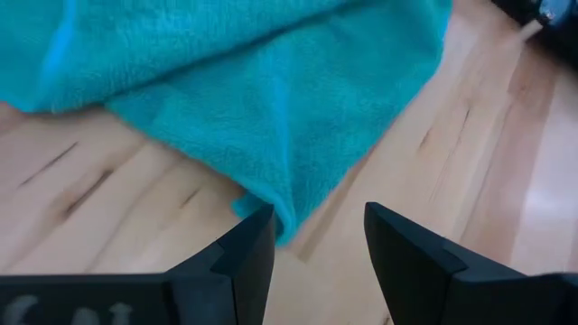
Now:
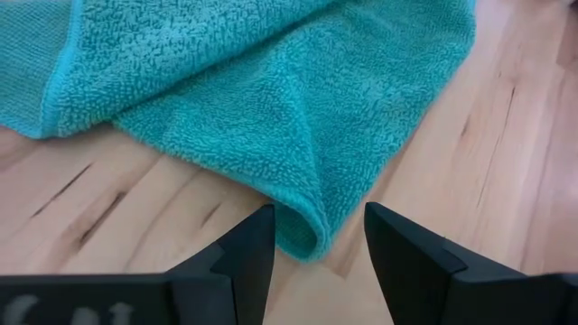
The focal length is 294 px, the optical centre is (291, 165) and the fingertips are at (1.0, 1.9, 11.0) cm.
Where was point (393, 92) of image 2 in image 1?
[365, 103]
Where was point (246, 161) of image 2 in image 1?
[227, 155]
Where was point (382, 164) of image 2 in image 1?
[348, 167]
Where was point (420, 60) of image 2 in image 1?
[391, 75]
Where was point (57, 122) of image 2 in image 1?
[51, 98]
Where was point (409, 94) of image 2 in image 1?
[378, 106]
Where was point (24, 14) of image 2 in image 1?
out of view
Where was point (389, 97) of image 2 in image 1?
[361, 106]
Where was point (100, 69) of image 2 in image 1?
[96, 52]
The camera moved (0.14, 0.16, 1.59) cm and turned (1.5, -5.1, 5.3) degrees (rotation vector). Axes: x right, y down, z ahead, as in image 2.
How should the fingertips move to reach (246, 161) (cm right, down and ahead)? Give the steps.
In image 1: (227, 155)
Lens distortion: small
Without the rotation = (227, 155) rotated by (-1.5, 5.1, -5.3) degrees = (254, 167)
Parallax in x = 254 − 246 = 8 px, too small to triangulate
Depth by eye ≈ 11.3 cm
Right of the camera = (x − centre x) × depth ÷ focal length = (246 − 291) × 11.3 ÷ 294 = -1.7 cm
Down from the camera = (y − centre y) × depth ÷ focal length = (161 − 165) × 11.3 ÷ 294 = -0.2 cm
Offset = (right, down, depth) − fingertips = (-1.7, -0.2, 11.3) − (1.0, 1.9, 11.0) = (-2.7, -2.1, 0.3) cm
Between the fingers? no
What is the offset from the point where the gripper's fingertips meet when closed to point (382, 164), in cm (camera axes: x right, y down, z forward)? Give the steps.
In image 1: (348, 167)
Lens distortion: small
Without the rotation = (348, 167) rotated by (-1.5, 5.1, -5.3) degrees = (376, 168)
Parallax in x = 376 − 382 = -6 px, too small to triangulate
Depth by eye ≈ 14.4 cm
Right of the camera = (x − centre x) × depth ÷ focal length = (382 − 291) × 14.4 ÷ 294 = 4.5 cm
Down from the camera = (y − centre y) × depth ÷ focal length = (164 − 165) × 14.4 ÷ 294 = 0.0 cm
Offset = (right, down, depth) − fingertips = (4.5, 0.0, 14.4) − (1.0, 1.9, 11.0) = (3.5, -1.9, 3.4) cm
Between the fingers? no
